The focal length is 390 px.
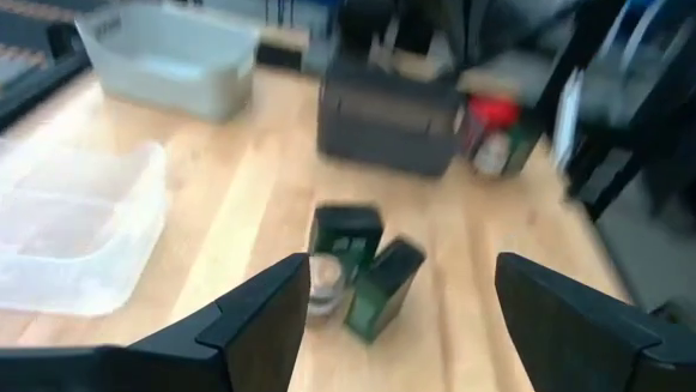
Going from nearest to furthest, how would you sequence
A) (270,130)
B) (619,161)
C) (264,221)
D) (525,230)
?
(264,221)
(525,230)
(270,130)
(619,161)

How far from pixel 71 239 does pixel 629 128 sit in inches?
33.71

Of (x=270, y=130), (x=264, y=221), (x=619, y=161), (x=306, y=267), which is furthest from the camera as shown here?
(x=619, y=161)

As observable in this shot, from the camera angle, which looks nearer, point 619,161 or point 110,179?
point 110,179

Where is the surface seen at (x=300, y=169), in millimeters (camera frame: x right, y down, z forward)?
(-59, -32, 485)

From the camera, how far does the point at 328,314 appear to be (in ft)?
1.108

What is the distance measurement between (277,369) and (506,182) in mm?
524

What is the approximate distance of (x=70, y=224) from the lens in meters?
0.369

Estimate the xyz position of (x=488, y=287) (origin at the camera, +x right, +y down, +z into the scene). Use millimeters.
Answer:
(148, 96, 399)

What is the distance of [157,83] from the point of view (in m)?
0.496

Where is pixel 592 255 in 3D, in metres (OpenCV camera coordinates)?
(0.304, 0.074, 0.465)

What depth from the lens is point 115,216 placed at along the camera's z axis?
38.4 centimetres

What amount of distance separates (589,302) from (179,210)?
0.399 m

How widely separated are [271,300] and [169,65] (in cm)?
62.2

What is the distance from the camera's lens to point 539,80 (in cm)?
75.1

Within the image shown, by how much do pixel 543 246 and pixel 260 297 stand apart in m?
0.464

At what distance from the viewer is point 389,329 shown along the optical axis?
345 millimetres

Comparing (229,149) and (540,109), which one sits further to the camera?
(540,109)

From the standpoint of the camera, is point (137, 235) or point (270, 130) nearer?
point (137, 235)

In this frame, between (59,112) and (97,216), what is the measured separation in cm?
19.2

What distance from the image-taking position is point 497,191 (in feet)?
1.724

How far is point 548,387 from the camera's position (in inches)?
3.07

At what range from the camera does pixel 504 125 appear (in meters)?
0.513
